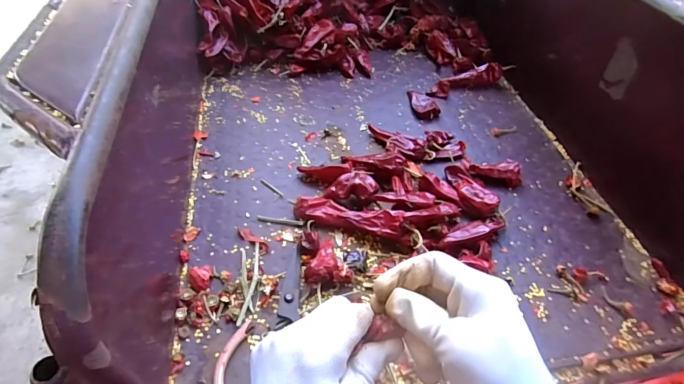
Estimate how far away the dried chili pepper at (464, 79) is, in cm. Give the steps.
Edge pixels: (427, 95), (503, 68)
Physical size ≈ 14.1 cm
Apparent size = √((503 - 427)² + (95 - 68)²) = 81 px
Focal length ≈ 390 px
Depth = focal length · physical size / apparent size = 390 · 14.1 / 81 = 67.9 cm
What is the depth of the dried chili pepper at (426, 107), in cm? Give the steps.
Edge pixels: (407, 91), (438, 116)
Physical size ≈ 6.6 cm
Apparent size = √((438 - 407)² + (116 - 91)²) = 40 px
Depth = focal length · physical size / apparent size = 390 · 6.6 / 40 = 64.3 cm
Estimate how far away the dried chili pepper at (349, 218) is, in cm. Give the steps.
Edge pixels: (294, 206), (403, 228)
Physical size ≈ 13.5 cm
Apparent size = √((403 - 294)² + (228 - 206)²) = 111 px
Depth = focal length · physical size / apparent size = 390 · 13.5 / 111 = 47.4 cm
